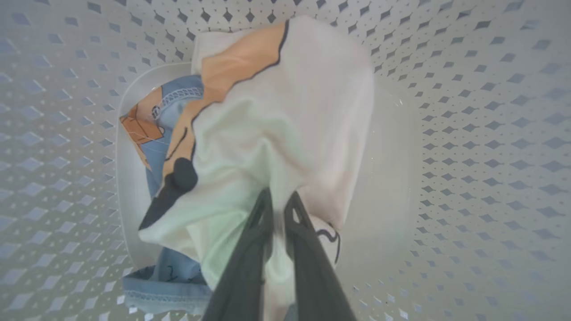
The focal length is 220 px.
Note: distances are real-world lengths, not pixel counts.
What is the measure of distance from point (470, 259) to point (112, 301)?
0.744 ft

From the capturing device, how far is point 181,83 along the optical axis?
0.443 feet

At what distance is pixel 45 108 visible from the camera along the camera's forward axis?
0.321 feet

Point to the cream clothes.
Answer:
(276,125)

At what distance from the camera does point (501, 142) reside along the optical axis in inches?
4.79

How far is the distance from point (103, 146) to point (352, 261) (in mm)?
201

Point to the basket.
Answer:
[469, 133]

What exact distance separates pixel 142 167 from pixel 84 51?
0.264ft

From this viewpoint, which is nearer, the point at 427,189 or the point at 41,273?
the point at 41,273

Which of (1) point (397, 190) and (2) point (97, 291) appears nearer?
(2) point (97, 291)

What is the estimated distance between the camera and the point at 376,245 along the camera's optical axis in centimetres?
18.4

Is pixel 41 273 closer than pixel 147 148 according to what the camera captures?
Yes

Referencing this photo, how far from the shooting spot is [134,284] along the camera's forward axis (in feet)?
0.43

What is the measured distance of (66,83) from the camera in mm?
102

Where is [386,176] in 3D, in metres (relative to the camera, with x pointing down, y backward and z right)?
(0.017, -0.181, 0.083)

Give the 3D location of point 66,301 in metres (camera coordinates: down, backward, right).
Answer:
(0.075, -0.107, -0.113)

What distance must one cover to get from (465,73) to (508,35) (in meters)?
0.03

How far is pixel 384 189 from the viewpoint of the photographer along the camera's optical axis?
0.596 feet

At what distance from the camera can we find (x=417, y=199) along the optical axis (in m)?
0.18
